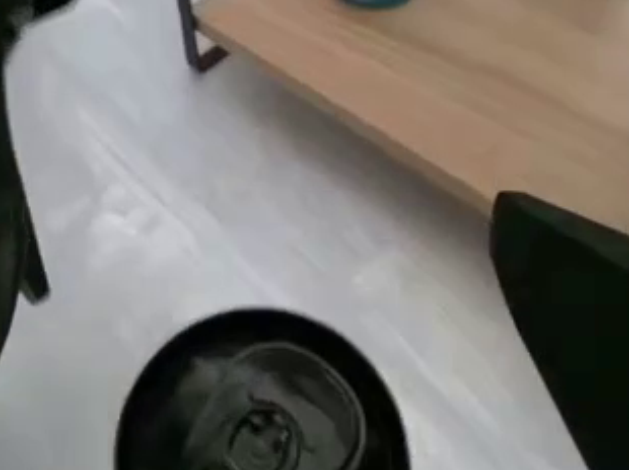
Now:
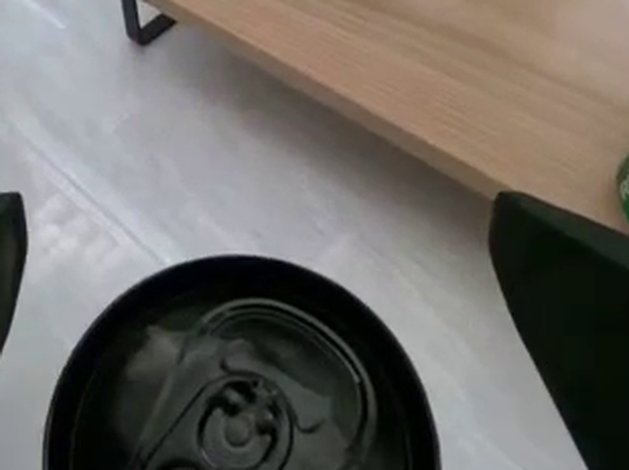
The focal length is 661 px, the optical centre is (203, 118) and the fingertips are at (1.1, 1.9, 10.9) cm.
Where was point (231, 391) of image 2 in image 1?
[254, 416]
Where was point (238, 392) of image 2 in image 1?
[260, 416]
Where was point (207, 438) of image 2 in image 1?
[235, 450]
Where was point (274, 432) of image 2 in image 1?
[286, 450]
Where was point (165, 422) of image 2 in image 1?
[205, 434]
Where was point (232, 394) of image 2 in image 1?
[255, 418]
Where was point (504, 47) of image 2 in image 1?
[540, 87]
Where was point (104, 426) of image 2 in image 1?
[159, 432]
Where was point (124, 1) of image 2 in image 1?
[184, 30]
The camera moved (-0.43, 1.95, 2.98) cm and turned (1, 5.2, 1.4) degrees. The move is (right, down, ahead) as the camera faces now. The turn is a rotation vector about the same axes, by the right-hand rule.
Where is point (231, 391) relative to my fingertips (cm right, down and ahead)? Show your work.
Match in image 1: (254, 416)
Lens distortion: small
Without the rotation = (254, 416) rotated by (-1, -5.2, -1.4) degrees = (202, 428)
Disparity in y = 428 - 391 = 37 px
Pixels from centre = 428 - 118 = 310 px
Depth = (focal length * move down - pixels from centre * move ahead) / disparity = (661 * 1.95 - 310 * 2.98) / 37 = (1288.95 - 923.8) / 37 = 365.15 / 37 = 9.9 cm
Right of the camera = (x - centre x) * depth / focal length = (231 - 203) * 9.9 / 661 = 0.4 cm
Down from the camera = (y - centre y) * depth / focal length = (391 - 118) * 9.9 / 661 = 4.1 cm
Offset = (right, down, depth) - fingertips = (0.4, 4.1, 9.9) - (1.1, 1.9, 10.9) = (-0.7, 2.2, -1.0) cm
Between the fingers? maybe
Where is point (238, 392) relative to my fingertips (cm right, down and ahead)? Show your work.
Match in image 1: (260, 416)
Lens distortion: small
Without the rotation = (260, 416) rotated by (-1, -5.2, -1.4) degrees = (208, 428)
Disparity in y = 428 - 392 = 36 px
Pixels from centre = 428 - 118 = 310 px
Depth = (focal length * move down - pixels from centre * move ahead) / disparity = (661 * 1.95 - 310 * 2.98) / 36 = (1288.95 - 923.8) / 36 = 365.15 / 36 = 10.1 cm
Right of the camera = (x - centre x) * depth / focal length = (238 - 203) * 10.1 / 661 = 0.5 cm
Down from the camera = (y - centre y) * depth / focal length = (392 - 118) * 10.1 / 661 = 4.2 cm
Offset = (right, down, depth) - fingertips = (0.5, 4.2, 10.1) - (1.1, 1.9, 10.9) = (-0.6, 2.3, -0.8) cm
Between the fingers? no
